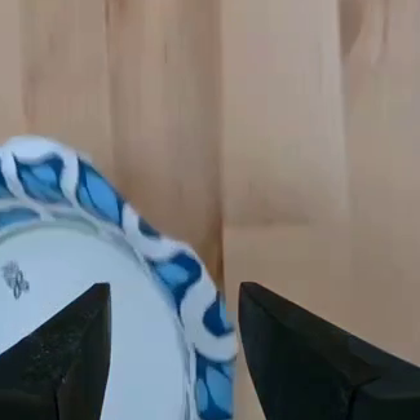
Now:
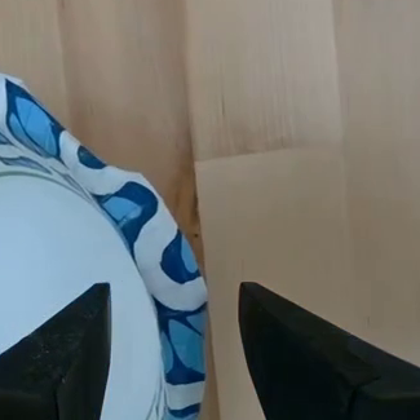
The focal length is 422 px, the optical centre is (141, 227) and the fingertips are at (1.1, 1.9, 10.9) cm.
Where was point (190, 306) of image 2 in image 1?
[224, 357]
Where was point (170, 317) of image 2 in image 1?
[207, 364]
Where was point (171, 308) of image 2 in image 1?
[208, 357]
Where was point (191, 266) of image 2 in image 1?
[227, 323]
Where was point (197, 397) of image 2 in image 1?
out of view
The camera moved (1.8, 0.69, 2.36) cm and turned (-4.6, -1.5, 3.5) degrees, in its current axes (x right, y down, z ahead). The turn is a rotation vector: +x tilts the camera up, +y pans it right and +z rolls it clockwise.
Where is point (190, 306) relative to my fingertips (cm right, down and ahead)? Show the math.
In image 1: (224, 357)
Lens distortion: small
With the camera's turn undone = (224, 357) rotated by (4.6, 1.5, -3.5) degrees = (240, 316)
Shift in x = 240 - 190 = 50 px
Pixels from centre = 240 - 141 = 99 px
Depth = (focal length * move right - pixels from centre * move ahead) / shift = (422 * 1.8 - 99 * 2.36) / 50 = (759.6 - 233.64) / 50 = 525.96 / 50 = 10.5 cm
Right of the camera = (x - centre x) * depth / focal length = (190 - 141) * 10.5 / 422 = 1.2 cm
Down from the camera = (y - centre y) * depth / focal length = (306 - 227) * 10.5 / 422 = 2.0 cm
From the fingertips = (right, down, depth) - fingertips = (1.2, 2.0, 10.5) - (1.1, 1.9, 10.9) = (0.1, 0.1, -0.4) cm
Between the fingers? yes
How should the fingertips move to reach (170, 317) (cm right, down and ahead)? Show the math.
In image 1: (207, 364)
Lens distortion: small
With the camera's turn undone = (207, 364) rotated by (4.6, 1.5, -3.5) degrees = (224, 323)
Shift in x = 224 - 170 = 54 px
Pixels from centre = 224 - 141 = 83 px
Depth = (focal length * move right - pixels from centre * move ahead) / shift = (422 * 1.8 - 83 * 2.36) / 54 = (759.6 - 195.88) / 54 = 563.72 / 54 = 10.4 cm
Right of the camera = (x - centre x) * depth / focal length = (170 - 141) * 10.4 / 422 = 0.7 cm
Down from the camera = (y - centre y) * depth / focal length = (317 - 227) * 10.4 / 422 = 2.2 cm
From the fingertips = (right, down, depth) - fingertips = (0.7, 2.2, 10.4) - (1.1, 1.9, 10.9) = (-0.4, 0.3, -0.5) cm
Between the fingers? yes
